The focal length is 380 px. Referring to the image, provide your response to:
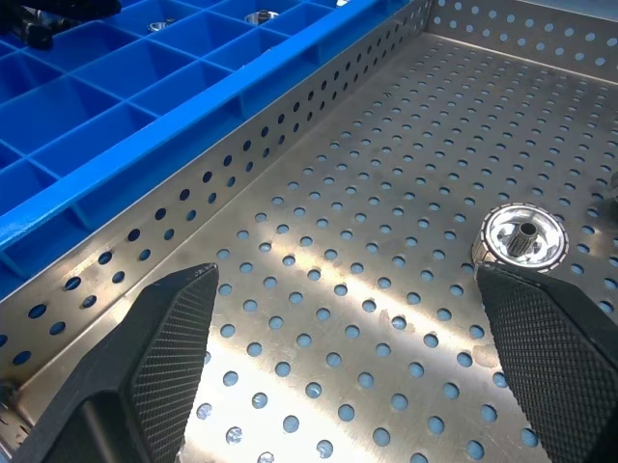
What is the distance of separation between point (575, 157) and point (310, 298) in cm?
22.8

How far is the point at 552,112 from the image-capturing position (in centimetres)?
31.1

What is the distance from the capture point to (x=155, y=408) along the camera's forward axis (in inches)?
2.53

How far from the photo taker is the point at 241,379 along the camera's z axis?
0.176m

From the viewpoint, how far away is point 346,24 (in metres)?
0.274

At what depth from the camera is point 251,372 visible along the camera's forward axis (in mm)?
178

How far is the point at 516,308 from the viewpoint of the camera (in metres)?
0.085

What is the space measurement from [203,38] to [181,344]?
29.5cm

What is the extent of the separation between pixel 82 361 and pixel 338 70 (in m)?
0.271

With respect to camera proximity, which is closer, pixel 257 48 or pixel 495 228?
pixel 495 228

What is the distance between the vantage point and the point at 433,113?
31.0 cm

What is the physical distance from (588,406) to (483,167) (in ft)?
0.768

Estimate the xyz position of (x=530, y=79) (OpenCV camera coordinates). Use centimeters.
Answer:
(20.8, -13.9, 34.4)

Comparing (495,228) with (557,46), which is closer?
(495,228)

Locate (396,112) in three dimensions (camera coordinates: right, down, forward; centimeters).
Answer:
(7.6, -9.7, 31.0)

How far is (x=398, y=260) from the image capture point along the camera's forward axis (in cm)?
22.1

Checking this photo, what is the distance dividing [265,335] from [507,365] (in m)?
0.123

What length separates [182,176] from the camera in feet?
0.642

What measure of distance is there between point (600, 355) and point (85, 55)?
13.16 inches

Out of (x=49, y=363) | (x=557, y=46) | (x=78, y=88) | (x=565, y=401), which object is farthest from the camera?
(x=557, y=46)

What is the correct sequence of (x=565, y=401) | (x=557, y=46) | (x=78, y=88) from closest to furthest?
(x=565, y=401) < (x=78, y=88) < (x=557, y=46)

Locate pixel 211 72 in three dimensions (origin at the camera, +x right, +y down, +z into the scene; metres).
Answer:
(-0.062, -0.109, 0.259)

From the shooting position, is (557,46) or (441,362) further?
(557,46)
